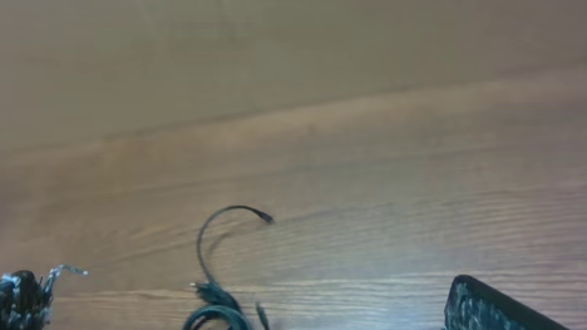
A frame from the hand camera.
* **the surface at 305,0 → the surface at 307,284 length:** 0.454 m
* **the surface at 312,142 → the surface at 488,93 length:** 0.331 m
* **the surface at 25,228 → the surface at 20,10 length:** 0.432 m
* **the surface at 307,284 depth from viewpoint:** 0.619 m
